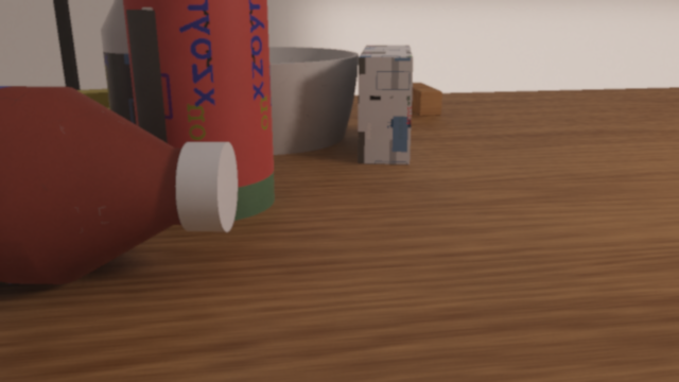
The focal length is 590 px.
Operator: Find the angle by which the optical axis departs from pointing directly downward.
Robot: 72 degrees
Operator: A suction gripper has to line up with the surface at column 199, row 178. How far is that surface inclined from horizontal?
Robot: 62 degrees
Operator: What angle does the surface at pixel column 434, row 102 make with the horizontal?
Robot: 90 degrees
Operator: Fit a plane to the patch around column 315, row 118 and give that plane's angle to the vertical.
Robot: 12 degrees
